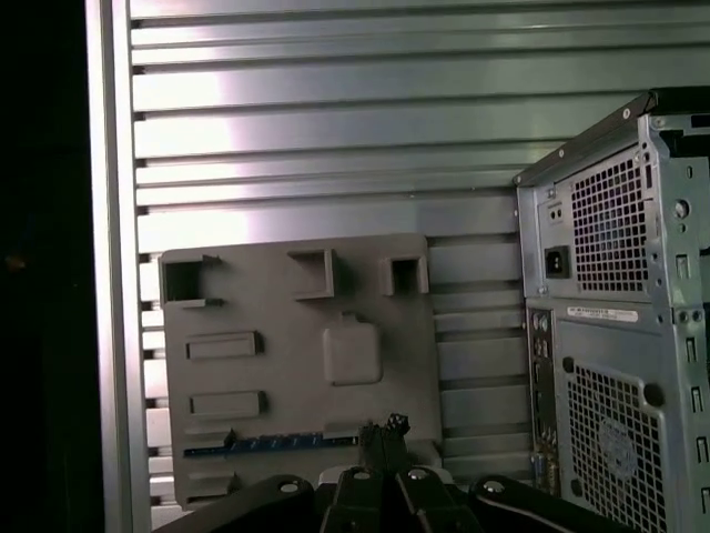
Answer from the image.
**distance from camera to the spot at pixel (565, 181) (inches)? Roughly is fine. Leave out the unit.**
12

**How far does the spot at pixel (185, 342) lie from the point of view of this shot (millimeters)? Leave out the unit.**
342

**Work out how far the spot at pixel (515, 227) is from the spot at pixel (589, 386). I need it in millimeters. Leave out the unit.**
147

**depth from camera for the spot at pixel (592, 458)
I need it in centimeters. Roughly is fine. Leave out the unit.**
27

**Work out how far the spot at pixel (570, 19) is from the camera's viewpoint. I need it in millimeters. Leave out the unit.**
376

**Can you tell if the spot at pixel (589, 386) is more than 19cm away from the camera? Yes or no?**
yes

